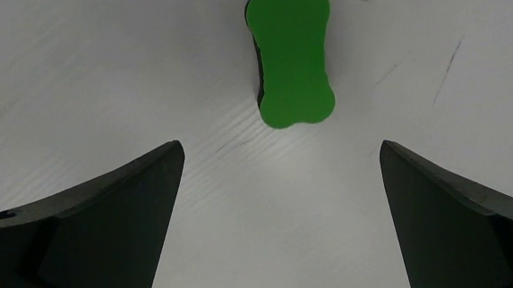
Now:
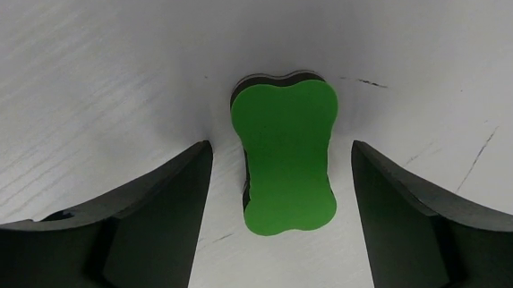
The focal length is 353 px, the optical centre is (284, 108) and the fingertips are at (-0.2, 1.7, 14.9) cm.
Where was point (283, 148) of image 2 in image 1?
[288, 43]
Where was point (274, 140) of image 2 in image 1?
[280, 36]
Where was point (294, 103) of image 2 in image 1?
[294, 4]
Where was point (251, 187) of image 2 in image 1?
[264, 81]
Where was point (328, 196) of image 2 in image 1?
[327, 91]
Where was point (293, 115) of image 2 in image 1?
[294, 15]
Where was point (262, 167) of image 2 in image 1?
[273, 63]
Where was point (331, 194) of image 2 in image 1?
[330, 90]
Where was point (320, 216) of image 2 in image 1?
[322, 109]
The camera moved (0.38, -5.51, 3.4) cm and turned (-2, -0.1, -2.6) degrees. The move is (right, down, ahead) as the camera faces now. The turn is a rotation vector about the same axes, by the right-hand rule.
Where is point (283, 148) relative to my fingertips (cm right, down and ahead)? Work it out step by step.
In image 1: (288, 43)
Lens distortion: small
Without the rotation = (288, 43) rotated by (2, 0.1, 2.6) degrees = (292, 30)
Shift in y = 30 − 148 = -118 px
Pixels from centre = 30 − 108 = -78 px
Depth = (focal length × move down − pixels from centre × move ahead) ÷ shift = (353 × (-5.51) − (-78) × 3.4) ÷ (-118) = (-1945.03 − (-265.2)) ÷ (-118) = -1679.83 ÷ (-118) = 14.2 cm
Right of the camera = (x − centre x) × depth ÷ focal length = (283 − 284) × 14.2 ÷ 353 = 0.0 cm
Down from the camera = (y − centre y) × depth ÷ focal length = (148 − 108) × 14.2 ÷ 353 = 1.6 cm
Offset = (right, down, depth) − fingertips = (0.0, 1.6, 14.2) − (-0.2, 1.7, 14.9) = (0.2, -0.1, -0.7) cm
Would the fingertips close on that exact spot? yes
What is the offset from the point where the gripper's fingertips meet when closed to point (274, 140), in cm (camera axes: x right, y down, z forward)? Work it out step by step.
In image 1: (280, 36)
Lens distortion: small
Without the rotation = (280, 36) rotated by (2, 0.1, 2.6) degrees = (284, 23)
Shift in y = 23 − 140 = -117 px
Pixels from centre = 23 − 108 = -85 px
Depth = (focal length × move down − pixels from centre × move ahead) ÷ shift = (353 × (-5.51) − (-85) × 3.4) ÷ (-117) = (-1945.03 − (-289)) ÷ (-117) = -1656.03 ÷ (-117) = 14.2 cm
Right of the camera = (x − centre x) × depth ÷ focal length = (274 − 284) × 14.2 ÷ 353 = -0.4 cm
Down from the camera = (y − centre y) × depth ÷ focal length = (140 − 108) × 14.2 ÷ 353 = 1.3 cm
Offset = (right, down, depth) − fingertips = (-0.4, 1.3, 14.2) − (-0.2, 1.7, 14.9) = (-0.2, -0.4, -0.7) cm
Would the fingertips close on that exact spot? yes
